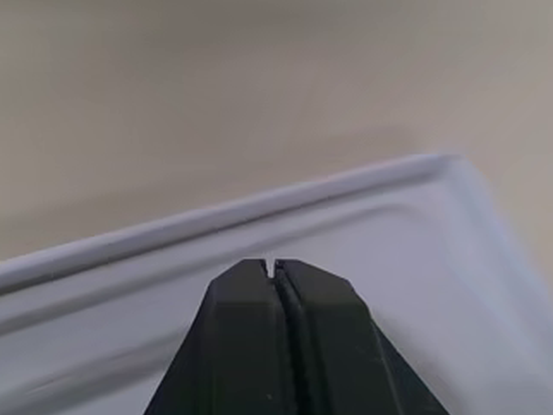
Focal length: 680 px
Operator: Estimate the distance that separates the surface at column 322, row 275 and the surface at column 382, row 201.
1) 0.034 metres 2) 0.019 metres 3) 0.063 metres
Robot: 3
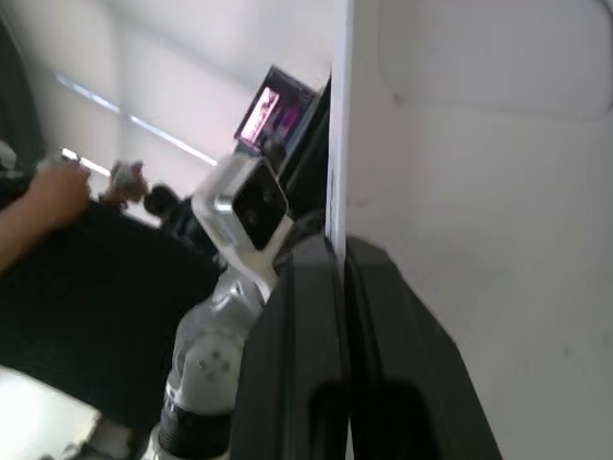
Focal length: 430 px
Operator: Estimate the distance that separates the surface at column 523, row 98 and the surface at column 380, row 81.
1) 0.044 metres 2) 0.070 metres
Robot: 1
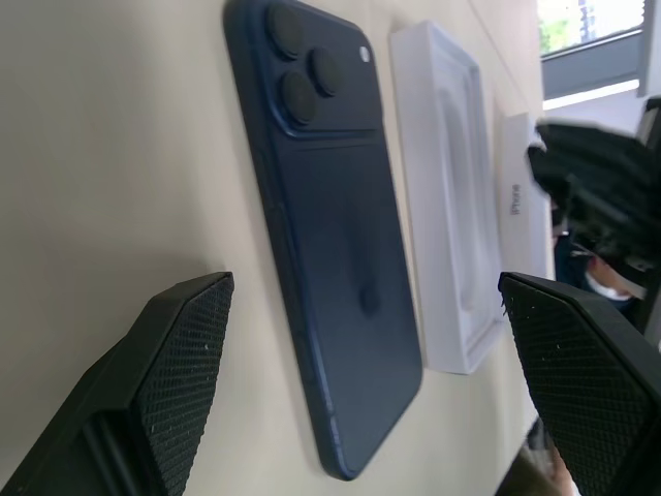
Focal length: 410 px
Operator: Estimate the distance that separates the surface at column 355, row 274 and the surface at column 46, row 114.
1) 0.064 metres 2) 0.095 metres
Robot: 2
